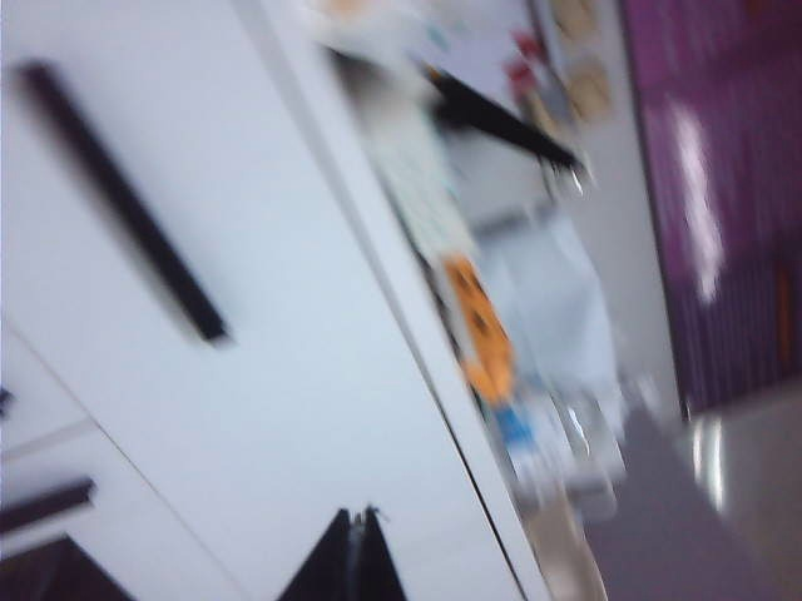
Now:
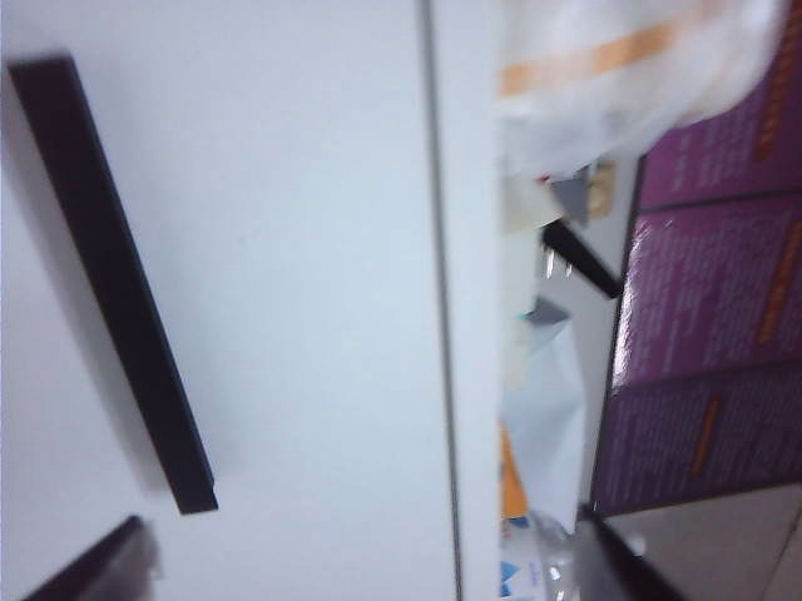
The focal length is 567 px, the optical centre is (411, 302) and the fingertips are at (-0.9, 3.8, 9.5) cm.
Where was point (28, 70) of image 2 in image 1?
[31, 72]
